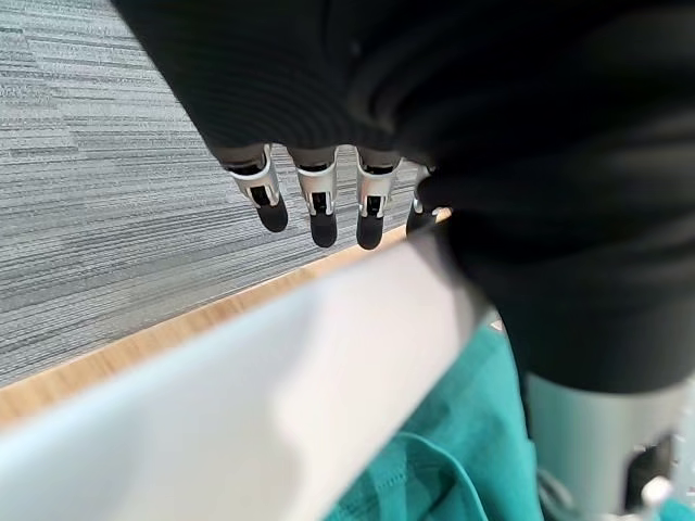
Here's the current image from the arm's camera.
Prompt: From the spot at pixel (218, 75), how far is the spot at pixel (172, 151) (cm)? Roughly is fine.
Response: 58 cm.

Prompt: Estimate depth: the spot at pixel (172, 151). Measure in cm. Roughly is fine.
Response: 55 cm.

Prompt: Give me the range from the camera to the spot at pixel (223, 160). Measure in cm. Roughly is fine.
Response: 12 cm.

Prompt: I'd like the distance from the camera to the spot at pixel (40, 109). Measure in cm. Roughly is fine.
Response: 46 cm.

